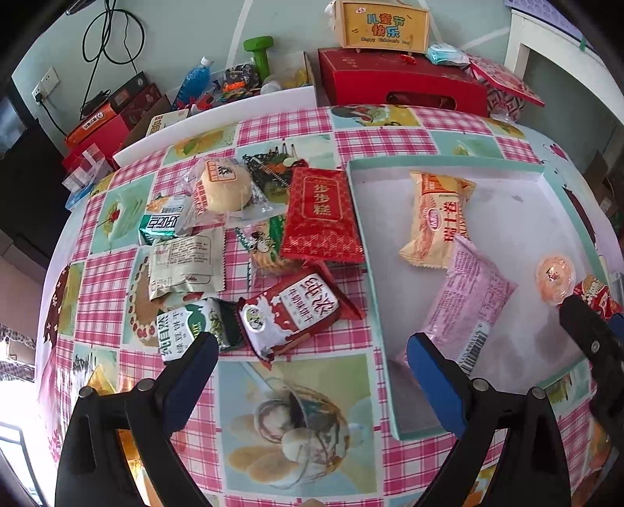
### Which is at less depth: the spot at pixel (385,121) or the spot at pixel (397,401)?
spot at pixel (397,401)

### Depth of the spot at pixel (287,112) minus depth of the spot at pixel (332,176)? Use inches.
2.8

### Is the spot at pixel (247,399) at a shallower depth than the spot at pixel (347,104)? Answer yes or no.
Yes.

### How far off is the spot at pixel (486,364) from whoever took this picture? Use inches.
5.5

